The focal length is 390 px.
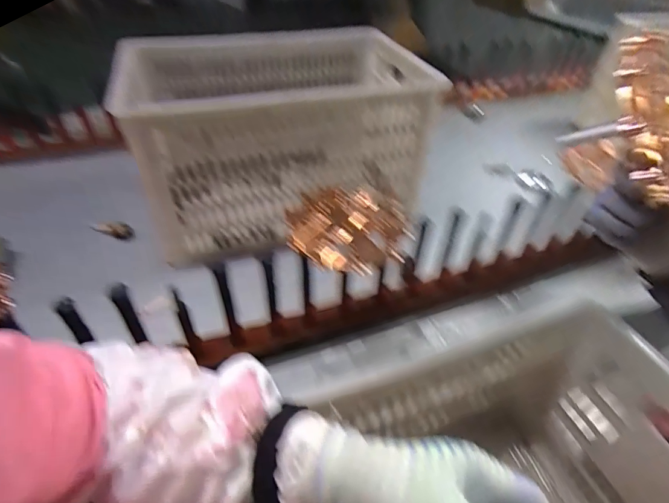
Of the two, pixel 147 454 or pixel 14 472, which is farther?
pixel 147 454

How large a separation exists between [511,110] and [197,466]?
1.19 meters

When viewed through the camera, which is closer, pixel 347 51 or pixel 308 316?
pixel 308 316

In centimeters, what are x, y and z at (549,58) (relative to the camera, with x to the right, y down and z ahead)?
(61.1, -54.8, 112.1)

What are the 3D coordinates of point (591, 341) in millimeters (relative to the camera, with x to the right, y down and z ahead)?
(308, 107, 473)

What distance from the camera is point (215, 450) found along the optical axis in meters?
0.25

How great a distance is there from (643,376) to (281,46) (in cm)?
69.4

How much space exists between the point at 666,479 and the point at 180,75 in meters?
0.86

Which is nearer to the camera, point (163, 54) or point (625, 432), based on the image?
point (625, 432)

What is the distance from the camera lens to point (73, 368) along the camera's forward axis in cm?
26.4

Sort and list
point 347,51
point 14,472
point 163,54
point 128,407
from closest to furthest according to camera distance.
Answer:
point 14,472, point 128,407, point 163,54, point 347,51

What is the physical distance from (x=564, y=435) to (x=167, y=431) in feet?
1.81

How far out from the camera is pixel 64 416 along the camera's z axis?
0.782 ft

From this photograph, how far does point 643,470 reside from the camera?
0.47 metres

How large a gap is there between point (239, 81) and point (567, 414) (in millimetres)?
745

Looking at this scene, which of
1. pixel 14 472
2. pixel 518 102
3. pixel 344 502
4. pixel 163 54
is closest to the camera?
pixel 14 472

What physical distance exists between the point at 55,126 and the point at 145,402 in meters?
0.80

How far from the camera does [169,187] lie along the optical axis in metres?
0.54

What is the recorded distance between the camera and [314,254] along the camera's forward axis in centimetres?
39.6

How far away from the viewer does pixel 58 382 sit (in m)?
0.24

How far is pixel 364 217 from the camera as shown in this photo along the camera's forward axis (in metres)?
0.47

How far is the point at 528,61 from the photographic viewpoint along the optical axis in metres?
1.11

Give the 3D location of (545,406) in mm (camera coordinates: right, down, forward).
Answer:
(305, 224, 570)
